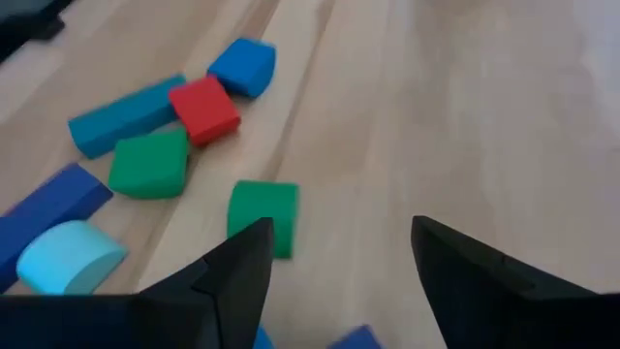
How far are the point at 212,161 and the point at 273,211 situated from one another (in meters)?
0.060

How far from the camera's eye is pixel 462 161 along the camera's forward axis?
0.181 metres

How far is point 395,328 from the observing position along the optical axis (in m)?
0.135

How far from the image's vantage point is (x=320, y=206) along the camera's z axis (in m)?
0.167

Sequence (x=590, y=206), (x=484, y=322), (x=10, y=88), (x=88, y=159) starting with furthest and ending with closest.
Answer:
(x=10, y=88)
(x=88, y=159)
(x=590, y=206)
(x=484, y=322)

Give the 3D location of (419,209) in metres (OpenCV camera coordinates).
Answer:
(0.057, 0.018, 0.165)

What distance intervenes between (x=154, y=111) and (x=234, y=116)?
52 mm

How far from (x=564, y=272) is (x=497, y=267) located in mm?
112

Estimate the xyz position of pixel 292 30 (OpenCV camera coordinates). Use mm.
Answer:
(-15, -117, 251)

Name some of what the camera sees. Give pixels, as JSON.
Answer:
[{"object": "green block", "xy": [263, 215]}]

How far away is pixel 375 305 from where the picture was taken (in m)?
0.140

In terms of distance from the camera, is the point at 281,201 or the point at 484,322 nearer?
the point at 484,322

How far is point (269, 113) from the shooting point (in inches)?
7.99

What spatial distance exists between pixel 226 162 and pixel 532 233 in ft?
0.550

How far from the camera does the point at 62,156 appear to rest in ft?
0.614

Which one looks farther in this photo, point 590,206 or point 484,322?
point 590,206

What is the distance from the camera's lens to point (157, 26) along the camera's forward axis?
256 mm

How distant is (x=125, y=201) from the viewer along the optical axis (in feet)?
0.558
